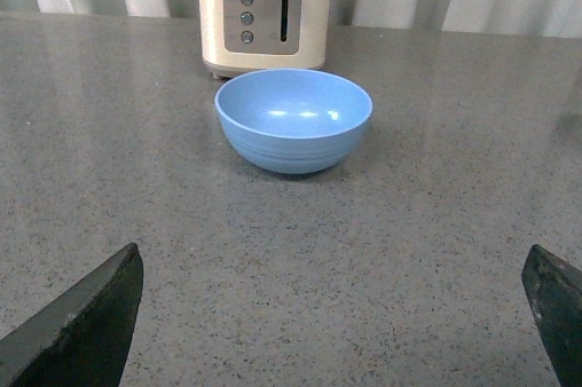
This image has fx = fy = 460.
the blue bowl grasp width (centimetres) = 12
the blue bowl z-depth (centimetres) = 45
